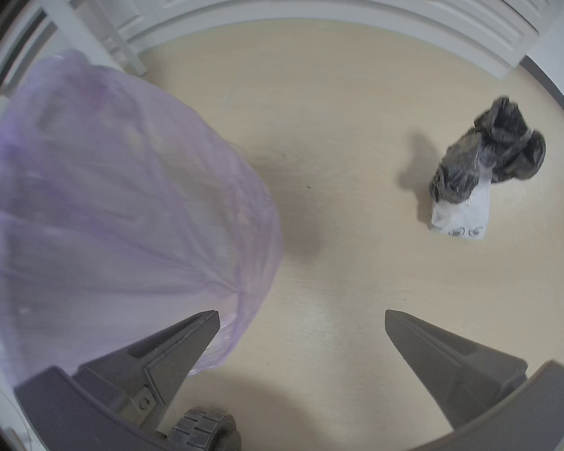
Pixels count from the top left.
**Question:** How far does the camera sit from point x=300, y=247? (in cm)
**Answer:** About 24.0 cm

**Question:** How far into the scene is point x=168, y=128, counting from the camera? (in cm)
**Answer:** About 31.1 cm

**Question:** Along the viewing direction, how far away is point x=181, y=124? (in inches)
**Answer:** About 12.1 in

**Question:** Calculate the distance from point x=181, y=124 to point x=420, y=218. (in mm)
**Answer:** About 456 mm

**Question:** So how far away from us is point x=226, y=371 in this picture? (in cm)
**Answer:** About 21.8 cm

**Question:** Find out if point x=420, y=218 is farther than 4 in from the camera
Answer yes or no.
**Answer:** Yes

